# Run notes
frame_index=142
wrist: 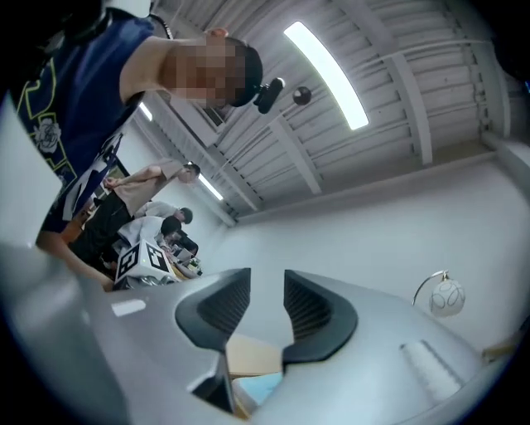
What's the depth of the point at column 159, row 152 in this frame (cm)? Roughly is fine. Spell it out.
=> three hundred twelve centimetres
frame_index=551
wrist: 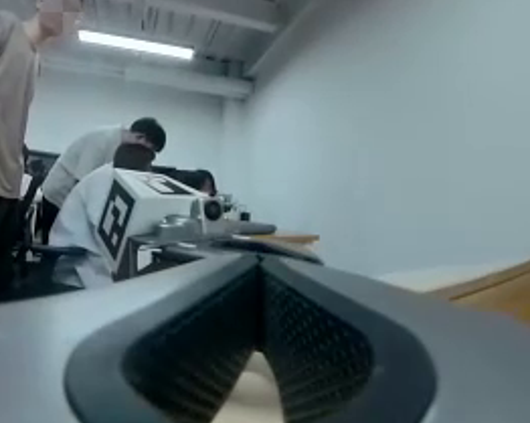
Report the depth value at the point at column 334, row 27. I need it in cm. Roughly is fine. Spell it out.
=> two hundred nine centimetres
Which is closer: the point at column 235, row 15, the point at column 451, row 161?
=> the point at column 451, row 161
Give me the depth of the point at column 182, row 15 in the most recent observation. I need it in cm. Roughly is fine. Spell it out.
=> three hundred two centimetres
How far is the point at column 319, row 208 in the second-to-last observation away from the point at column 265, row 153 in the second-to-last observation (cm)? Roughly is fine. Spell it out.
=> one hundred forty-nine centimetres
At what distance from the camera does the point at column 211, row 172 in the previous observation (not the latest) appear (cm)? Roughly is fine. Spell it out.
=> three hundred fifty-five centimetres
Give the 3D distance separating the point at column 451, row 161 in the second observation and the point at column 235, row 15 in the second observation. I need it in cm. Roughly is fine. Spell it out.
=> two hundred fifty-six centimetres
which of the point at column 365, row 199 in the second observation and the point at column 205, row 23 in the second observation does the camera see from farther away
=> the point at column 205, row 23 in the second observation
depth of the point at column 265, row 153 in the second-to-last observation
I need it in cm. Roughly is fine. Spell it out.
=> two hundred thirty-eight centimetres
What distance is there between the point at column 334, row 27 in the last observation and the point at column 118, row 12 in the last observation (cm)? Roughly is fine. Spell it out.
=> two hundred sixty-six centimetres
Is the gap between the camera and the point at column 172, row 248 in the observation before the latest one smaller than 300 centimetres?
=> yes
